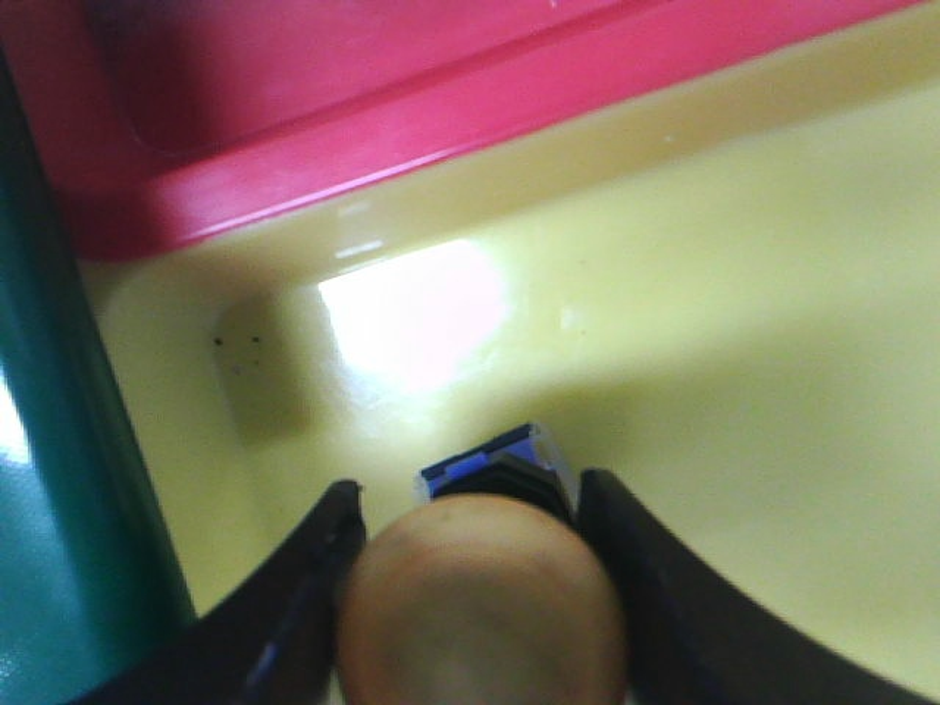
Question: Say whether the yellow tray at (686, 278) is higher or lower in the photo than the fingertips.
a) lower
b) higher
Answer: b) higher

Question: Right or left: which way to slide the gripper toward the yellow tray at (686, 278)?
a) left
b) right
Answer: b) right

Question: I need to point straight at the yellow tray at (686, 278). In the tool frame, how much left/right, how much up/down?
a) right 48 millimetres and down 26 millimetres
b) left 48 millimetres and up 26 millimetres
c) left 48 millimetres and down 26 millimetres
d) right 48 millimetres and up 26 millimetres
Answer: d) right 48 millimetres and up 26 millimetres

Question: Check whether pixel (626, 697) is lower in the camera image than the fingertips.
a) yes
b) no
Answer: a) yes

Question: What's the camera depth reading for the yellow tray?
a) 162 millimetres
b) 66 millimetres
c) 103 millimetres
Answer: a) 162 millimetres

